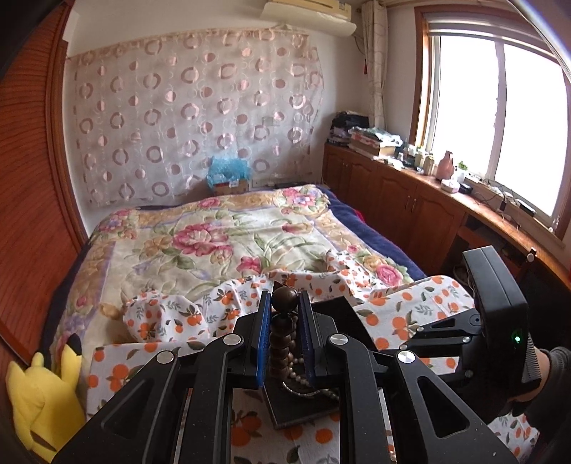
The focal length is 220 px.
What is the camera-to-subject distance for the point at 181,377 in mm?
61

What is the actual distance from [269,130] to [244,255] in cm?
139.2

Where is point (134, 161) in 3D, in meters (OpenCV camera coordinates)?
(-1.260, -0.681, 1.424)

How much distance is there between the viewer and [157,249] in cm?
86.6

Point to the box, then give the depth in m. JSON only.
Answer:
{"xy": [303, 410], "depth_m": 0.164}

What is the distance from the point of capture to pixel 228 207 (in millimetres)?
1194

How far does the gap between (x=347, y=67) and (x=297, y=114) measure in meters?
0.791

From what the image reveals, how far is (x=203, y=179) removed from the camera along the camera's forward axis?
5.913ft

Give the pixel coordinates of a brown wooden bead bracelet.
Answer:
(284, 339)

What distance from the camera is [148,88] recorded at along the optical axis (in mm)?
1151

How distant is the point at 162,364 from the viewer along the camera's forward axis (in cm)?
6.0

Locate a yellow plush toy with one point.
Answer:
(39, 389)

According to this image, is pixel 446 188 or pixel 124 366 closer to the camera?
pixel 124 366

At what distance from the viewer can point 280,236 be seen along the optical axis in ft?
3.268

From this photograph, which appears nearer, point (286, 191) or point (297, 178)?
point (286, 191)

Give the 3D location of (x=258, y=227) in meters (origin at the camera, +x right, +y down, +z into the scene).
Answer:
(-0.128, -0.077, 1.057)

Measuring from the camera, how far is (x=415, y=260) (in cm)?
134.6

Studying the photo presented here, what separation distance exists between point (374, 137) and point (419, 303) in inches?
59.79

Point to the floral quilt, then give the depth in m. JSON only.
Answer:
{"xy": [221, 236], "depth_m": 0.973}

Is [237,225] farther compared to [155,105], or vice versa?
[155,105]

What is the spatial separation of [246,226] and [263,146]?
3.640 feet
